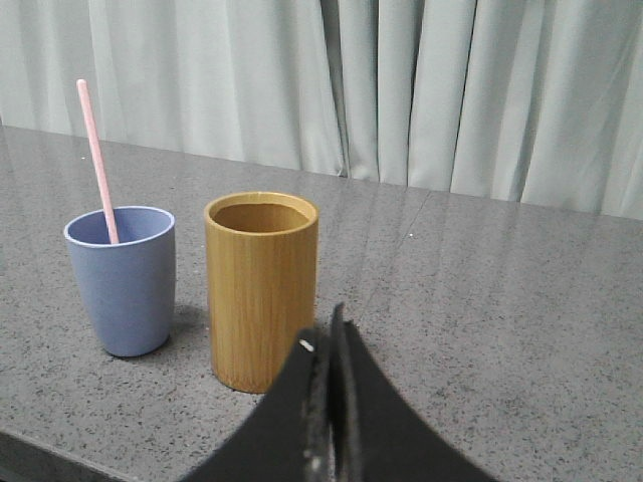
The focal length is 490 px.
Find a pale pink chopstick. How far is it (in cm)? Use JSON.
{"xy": [81, 84], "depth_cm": 40.7}
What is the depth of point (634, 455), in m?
0.327
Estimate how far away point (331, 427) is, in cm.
9.9
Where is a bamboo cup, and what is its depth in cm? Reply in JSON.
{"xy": [244, 323], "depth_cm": 34.2}
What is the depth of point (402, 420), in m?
0.075
